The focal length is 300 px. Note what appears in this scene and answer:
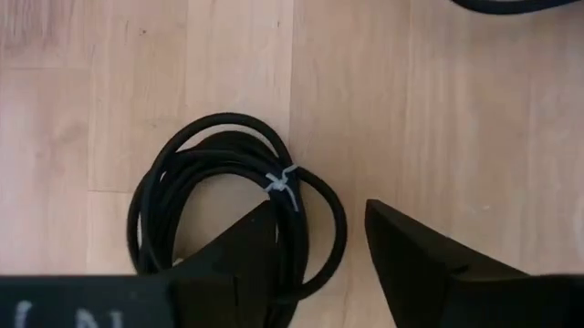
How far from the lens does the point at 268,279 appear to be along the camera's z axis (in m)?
0.09

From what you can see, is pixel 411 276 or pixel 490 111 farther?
pixel 490 111

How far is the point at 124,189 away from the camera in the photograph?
0.14 metres

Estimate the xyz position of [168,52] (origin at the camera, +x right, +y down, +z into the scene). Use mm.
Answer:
(-57, -52, 132)

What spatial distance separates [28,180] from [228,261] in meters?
0.14

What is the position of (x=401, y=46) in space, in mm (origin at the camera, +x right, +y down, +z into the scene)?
(44, -49, 120)

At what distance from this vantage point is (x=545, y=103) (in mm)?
114

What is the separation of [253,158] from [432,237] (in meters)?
0.07

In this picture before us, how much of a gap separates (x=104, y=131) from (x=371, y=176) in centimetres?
12.3

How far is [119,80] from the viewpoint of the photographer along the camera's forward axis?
0.14 m

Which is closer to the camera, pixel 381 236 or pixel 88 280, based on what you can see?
pixel 88 280

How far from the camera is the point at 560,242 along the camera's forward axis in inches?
4.51

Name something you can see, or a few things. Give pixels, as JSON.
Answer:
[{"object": "round coiled black USB-C cable", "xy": [229, 155]}]

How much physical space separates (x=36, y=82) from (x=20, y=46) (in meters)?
0.02

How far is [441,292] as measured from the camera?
0.06 metres

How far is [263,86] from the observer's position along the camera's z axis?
5.01 inches

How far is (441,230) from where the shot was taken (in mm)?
120

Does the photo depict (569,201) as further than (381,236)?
Yes
